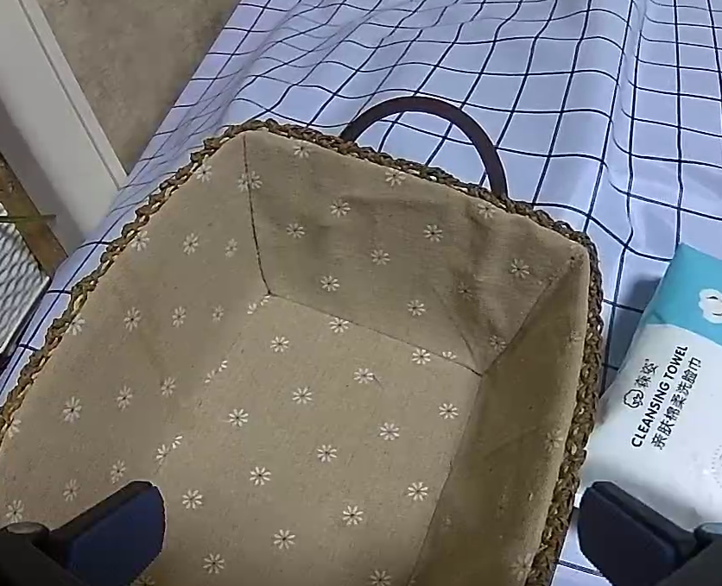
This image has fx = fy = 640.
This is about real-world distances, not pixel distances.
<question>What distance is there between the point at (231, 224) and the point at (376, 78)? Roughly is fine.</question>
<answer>22cm</answer>
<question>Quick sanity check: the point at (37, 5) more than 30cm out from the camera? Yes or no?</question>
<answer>yes</answer>
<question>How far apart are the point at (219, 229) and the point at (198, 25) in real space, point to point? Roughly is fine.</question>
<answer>46cm</answer>
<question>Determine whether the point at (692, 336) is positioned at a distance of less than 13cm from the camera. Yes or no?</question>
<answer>no</answer>
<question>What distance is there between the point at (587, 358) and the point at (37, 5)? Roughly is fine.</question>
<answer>49cm</answer>
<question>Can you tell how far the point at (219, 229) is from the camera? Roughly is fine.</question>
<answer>30cm</answer>
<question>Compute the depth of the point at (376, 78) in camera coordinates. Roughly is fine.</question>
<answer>48cm</answer>
